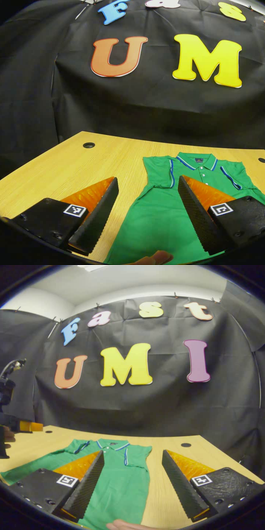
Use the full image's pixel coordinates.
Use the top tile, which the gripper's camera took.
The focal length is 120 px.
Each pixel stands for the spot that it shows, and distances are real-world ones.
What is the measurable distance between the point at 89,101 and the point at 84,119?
0.414 feet

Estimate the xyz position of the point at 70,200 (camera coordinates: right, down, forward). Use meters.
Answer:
(-0.061, 0.070, 0.082)

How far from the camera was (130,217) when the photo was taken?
0.20m

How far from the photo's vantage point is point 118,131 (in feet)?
1.97

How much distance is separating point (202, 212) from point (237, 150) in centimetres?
65.4

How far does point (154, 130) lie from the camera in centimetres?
54.9

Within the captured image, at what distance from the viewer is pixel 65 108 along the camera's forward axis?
628 mm

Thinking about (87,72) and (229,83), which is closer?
(229,83)

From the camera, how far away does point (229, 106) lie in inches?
15.78

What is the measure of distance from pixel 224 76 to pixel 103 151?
65.7 centimetres

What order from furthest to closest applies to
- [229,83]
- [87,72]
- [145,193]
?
[87,72]
[229,83]
[145,193]

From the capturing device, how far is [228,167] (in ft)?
1.06

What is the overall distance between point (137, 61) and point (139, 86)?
143 mm

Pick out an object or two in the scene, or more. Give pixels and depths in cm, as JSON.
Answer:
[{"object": "black cloth wall", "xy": [152, 110], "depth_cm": 51.4}, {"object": "shirt", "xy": [170, 213], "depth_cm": 20.4}, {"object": "sleeve", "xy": [161, 172], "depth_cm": 34.6}]

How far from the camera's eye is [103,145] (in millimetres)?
529

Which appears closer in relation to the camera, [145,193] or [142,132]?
[145,193]

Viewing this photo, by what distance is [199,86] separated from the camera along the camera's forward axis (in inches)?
16.14

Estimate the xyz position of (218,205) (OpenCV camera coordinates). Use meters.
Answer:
(0.062, 0.064, 0.055)
